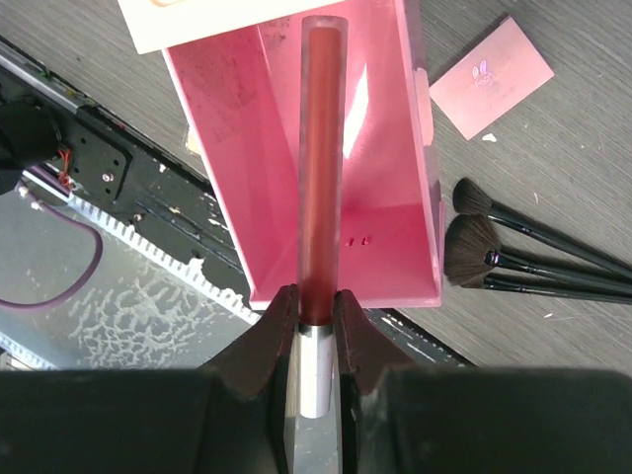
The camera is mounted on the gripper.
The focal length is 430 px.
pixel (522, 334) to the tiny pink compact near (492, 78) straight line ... 0.25 m
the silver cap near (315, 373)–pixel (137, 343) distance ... 0.54 m
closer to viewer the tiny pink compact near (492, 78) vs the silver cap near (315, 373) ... the silver cap
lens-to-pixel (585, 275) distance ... 0.36 m
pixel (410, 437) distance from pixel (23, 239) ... 0.65 m
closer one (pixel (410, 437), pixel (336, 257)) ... pixel (410, 437)
